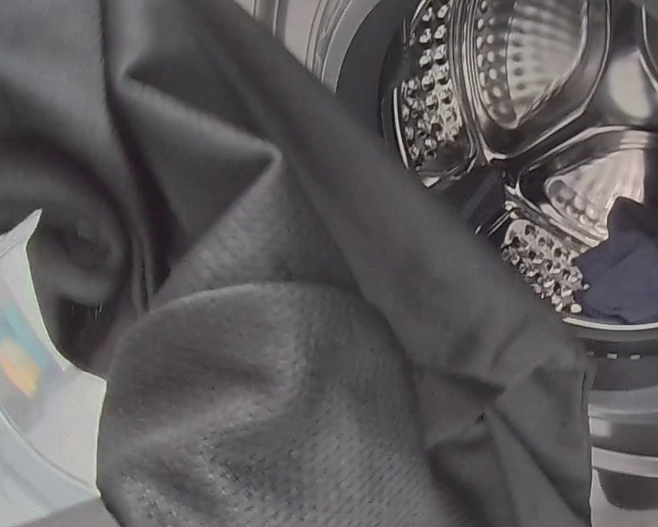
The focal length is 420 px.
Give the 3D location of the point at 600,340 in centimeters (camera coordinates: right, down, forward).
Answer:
(20.7, 6.9, 28.3)

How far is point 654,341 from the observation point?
0.241 meters

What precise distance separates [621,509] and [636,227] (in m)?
0.271

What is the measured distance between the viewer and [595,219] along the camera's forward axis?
1.470ft

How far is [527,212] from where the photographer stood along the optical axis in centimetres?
52.5

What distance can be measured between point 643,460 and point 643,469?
10 millimetres

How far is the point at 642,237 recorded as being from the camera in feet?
0.934

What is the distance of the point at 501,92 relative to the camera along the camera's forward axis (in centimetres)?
47.3

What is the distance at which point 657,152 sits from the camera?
34.3cm

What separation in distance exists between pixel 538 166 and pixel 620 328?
290mm

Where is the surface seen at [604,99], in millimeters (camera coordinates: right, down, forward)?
(285, -178, 361)

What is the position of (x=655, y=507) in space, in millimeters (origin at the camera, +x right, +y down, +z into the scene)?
(249, 224, 259)

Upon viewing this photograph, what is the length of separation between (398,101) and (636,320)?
0.868 feet

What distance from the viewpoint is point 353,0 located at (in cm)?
20.8

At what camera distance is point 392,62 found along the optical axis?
28.3 cm

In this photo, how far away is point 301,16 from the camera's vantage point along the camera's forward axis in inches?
10.21

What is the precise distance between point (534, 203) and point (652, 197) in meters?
0.175

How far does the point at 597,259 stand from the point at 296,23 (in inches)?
13.41
